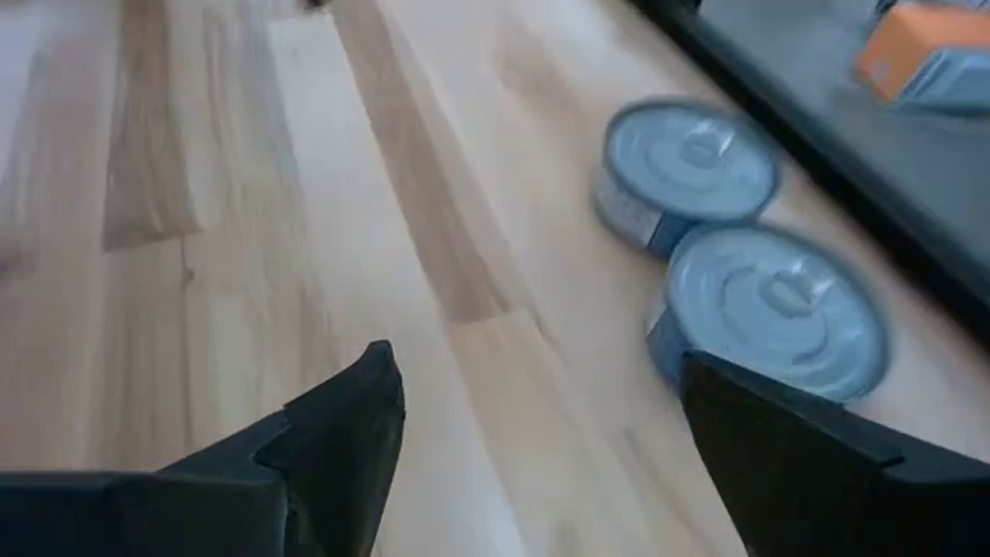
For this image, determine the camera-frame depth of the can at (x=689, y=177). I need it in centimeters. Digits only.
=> 23.0
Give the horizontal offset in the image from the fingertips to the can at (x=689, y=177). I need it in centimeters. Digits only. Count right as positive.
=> 7.4
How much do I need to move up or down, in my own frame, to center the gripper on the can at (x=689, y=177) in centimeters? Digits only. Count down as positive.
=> -1.9
